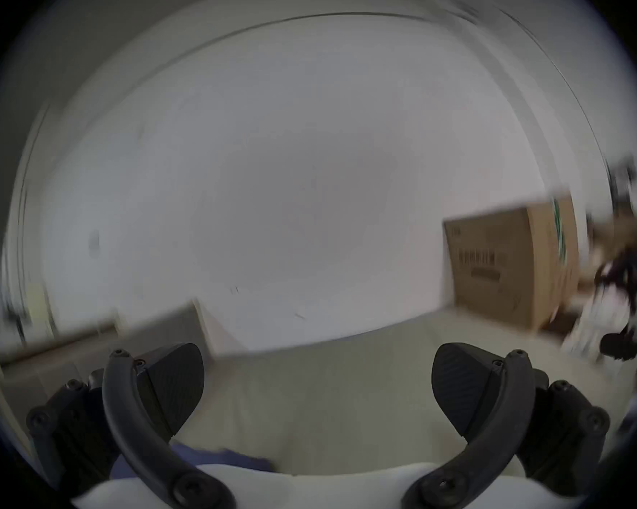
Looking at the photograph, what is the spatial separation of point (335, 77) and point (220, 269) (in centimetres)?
142.1

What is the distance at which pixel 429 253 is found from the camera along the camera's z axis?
3.552ft

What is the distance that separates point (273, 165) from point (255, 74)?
2.516ft

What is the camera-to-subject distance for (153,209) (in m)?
1.024

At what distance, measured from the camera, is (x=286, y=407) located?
53.3cm

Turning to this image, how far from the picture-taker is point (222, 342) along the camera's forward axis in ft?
3.499

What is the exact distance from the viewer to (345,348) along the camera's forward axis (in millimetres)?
906

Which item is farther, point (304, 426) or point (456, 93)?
point (456, 93)

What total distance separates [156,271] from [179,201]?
0.469 m

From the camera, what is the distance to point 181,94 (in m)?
0.997

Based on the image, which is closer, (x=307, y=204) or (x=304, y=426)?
(x=304, y=426)

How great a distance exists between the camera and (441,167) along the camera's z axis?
106.1 cm

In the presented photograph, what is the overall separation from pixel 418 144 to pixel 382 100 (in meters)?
0.375

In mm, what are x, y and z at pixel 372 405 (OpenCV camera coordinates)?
(162, 454, 494)

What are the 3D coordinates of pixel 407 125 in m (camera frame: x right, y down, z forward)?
(0.559, -0.805, 1.047)

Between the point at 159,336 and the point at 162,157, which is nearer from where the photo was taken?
the point at 159,336

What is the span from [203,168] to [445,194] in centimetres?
147.0

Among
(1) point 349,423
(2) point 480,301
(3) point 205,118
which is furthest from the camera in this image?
(3) point 205,118

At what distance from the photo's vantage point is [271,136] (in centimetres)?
103.3

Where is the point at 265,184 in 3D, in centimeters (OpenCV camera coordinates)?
(-28.5, -37.9, 104.4)

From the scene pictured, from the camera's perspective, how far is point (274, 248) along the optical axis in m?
1.058

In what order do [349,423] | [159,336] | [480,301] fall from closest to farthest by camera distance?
[349,423], [159,336], [480,301]

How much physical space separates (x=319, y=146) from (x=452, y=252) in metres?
0.951
